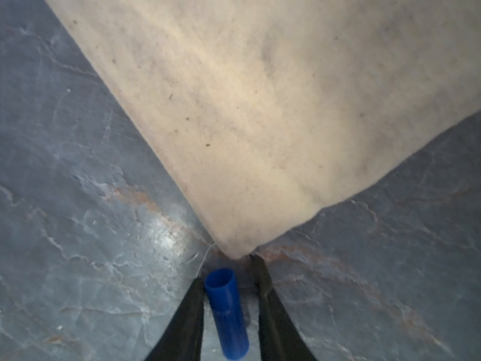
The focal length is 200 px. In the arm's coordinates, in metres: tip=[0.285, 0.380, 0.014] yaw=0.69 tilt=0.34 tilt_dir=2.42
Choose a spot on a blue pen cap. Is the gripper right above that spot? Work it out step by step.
Blue pen cap: at (226, 315)
Where the gripper would land: (227, 289)
Gap right in the picture: about 0.001 m
Gap up in the picture: about -0.006 m
Picture right, in the arm's axes = (cos(yaw), sin(yaw)) = (cos(0.69), sin(0.69)) = (0.771, 0.637)
Picture up, in the arm's axes = (-sin(yaw), cos(yaw)) = (-0.637, 0.771)
Move = gap right * picture right + gap up * picture up = 0.001 * (0.771, 0.637) + (-0.006) * (-0.637, 0.771) = (0.005, -0.004) m
Target = tip + move = (0.285, 0.380) + (0.005, -0.004) = (0.290, 0.376) m
Length of the move = sqrt(0.005^2 + (-0.004)^2) = 0.006 m
Lined up (within 0.02 m)? 0.006 < 0.02, so yes
